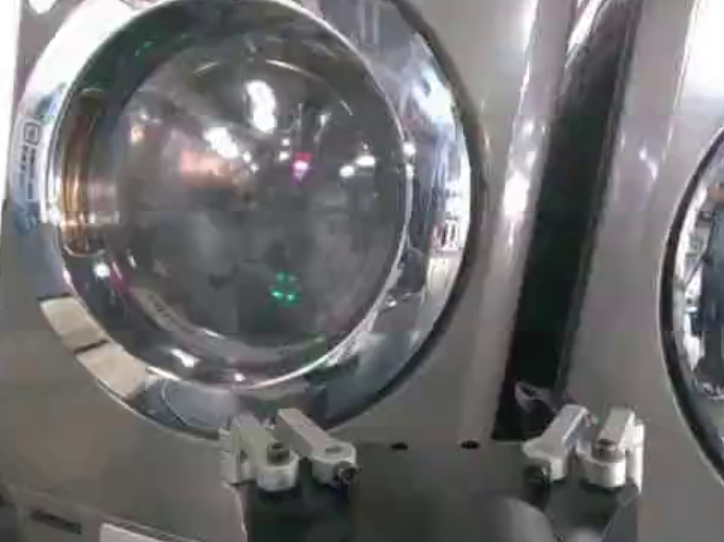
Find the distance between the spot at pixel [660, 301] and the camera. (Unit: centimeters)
Depth: 57.8 cm.
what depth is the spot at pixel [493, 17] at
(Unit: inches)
It's 21.4 in away.
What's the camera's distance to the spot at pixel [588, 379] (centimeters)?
The spot at pixel [588, 379] sits about 58.8 cm away.
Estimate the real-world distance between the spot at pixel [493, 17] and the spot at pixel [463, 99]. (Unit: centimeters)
That's roughly 9.6 cm.
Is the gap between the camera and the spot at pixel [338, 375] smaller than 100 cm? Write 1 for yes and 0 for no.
1
